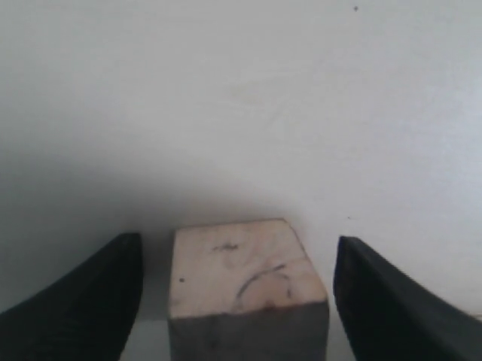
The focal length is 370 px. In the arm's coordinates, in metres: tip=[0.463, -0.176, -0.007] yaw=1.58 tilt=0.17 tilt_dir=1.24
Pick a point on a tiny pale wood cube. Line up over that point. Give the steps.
Tiny pale wood cube: pixel (248, 300)
Where the gripper would land: (244, 262)
Gap right in the picture ≈ -0.004 m
Gap up in the picture ≈ 0.011 m (measured in the arm's xy plane; from this camera angle, the point appears below the landing spot)
Picture right, in the arm's axes = (cos(yaw), sin(yaw)) = (cos(1.58), sin(1.58)) = (-0.009, 1.000)
Picture up, in the arm's axes = (-sin(yaw), cos(yaw)) = (-1.000, -0.009)
Move = gap right · picture right + gap up · picture up = -0.004 · (-0.009, 1.000) + 0.011 · (-1.000, -0.009) = (-0.011, -0.004) m
Goal = tip + move = (0.463, -0.176) + (-0.011, -0.004) = (0.452, -0.180) m
Distance to move = √((-0.011)² + (-0.004)²) = 0.012 m
Already lined up (within 0.02 m)? 0.012 < 0.02, so yes
